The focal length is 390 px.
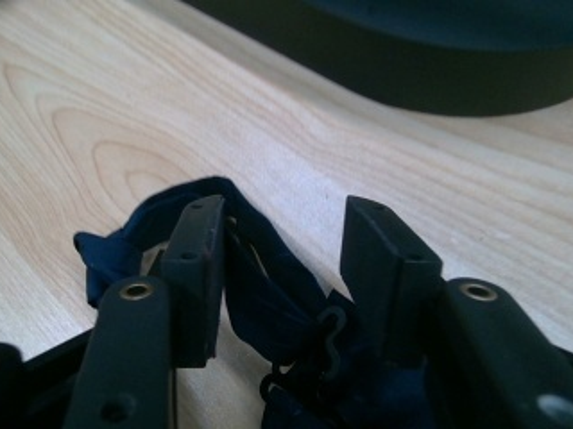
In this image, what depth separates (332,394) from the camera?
0.086 metres

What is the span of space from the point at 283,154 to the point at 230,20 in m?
0.074

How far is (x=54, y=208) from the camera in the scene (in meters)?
0.135

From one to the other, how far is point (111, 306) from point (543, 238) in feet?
0.405

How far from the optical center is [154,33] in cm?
17.8

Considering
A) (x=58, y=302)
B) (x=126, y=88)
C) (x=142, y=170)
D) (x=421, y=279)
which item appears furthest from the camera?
(x=126, y=88)

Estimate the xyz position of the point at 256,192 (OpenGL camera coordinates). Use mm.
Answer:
(-10, 8, -135)

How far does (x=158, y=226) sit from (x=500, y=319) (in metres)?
0.079

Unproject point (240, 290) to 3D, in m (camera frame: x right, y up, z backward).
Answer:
(-0.011, -0.018, -0.094)

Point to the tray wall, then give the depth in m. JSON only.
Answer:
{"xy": [427, 81], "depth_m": 0.135}

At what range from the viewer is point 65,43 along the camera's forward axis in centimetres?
17.8

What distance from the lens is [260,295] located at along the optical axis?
0.092 m

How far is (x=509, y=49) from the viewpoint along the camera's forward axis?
0.120 m

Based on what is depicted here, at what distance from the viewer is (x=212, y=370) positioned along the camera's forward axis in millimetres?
108

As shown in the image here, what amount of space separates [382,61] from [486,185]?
54 mm

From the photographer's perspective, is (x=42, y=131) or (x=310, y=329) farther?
(x=42, y=131)

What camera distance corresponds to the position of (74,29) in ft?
0.600

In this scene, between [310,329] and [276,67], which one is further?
[276,67]

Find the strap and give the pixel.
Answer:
[267, 276]
